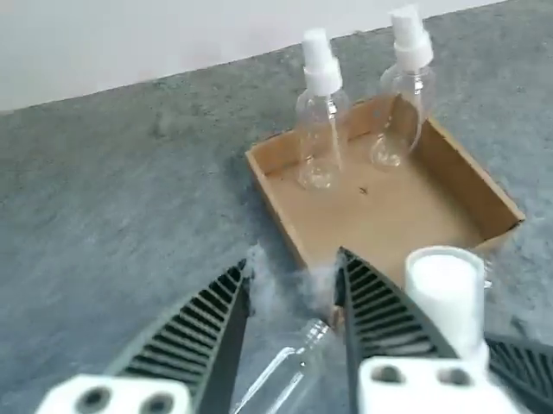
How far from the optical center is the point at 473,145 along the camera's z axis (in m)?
0.35

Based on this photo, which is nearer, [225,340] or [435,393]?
[435,393]

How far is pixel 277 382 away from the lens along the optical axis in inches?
10.47

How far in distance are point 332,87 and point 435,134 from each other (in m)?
0.12

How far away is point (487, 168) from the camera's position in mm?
341

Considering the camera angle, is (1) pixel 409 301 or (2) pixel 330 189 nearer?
(1) pixel 409 301

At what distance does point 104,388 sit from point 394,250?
0.26 meters

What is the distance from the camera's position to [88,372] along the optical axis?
10.94 inches

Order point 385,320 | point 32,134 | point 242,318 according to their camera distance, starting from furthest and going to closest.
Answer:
point 32,134
point 242,318
point 385,320

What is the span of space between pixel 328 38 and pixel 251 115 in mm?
141

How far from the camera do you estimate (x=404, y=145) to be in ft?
1.16

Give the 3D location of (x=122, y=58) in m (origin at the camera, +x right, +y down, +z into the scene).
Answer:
(-0.162, -0.156, 0.411)

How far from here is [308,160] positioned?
34.7cm

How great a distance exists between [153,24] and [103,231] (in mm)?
212

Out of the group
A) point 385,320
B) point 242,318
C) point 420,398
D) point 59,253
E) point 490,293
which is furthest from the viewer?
point 59,253

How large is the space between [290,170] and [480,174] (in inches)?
5.99

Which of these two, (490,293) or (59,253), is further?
(59,253)

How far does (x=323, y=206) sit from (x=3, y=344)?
0.886 ft

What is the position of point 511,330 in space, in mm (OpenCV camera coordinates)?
(163, 86, 271)

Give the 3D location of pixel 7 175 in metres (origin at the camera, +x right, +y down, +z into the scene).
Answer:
(-0.261, -0.031, 0.380)

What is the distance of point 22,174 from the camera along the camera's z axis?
378mm

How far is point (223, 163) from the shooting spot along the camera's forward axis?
0.37m

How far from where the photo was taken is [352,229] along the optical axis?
0.32m
